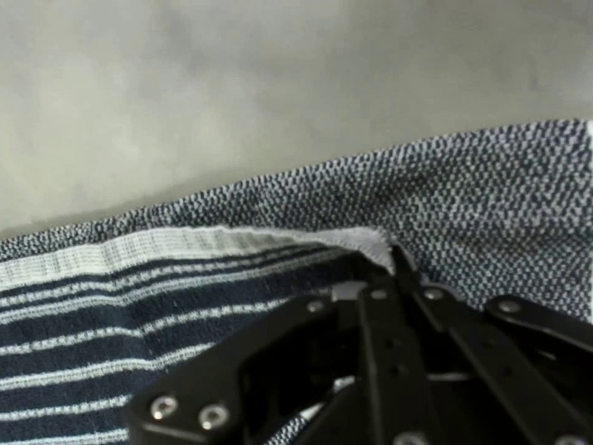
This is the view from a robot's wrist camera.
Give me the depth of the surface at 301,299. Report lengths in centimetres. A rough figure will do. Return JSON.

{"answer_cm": 12}

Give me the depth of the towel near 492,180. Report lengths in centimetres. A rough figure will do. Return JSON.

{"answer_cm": 17}

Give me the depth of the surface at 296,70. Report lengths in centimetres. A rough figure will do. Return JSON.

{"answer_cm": 20}

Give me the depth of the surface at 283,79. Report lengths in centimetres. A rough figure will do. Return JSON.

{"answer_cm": 20}

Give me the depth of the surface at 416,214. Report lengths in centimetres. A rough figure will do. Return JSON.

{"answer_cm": 18}

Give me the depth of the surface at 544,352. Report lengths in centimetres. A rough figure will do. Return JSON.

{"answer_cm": 11}

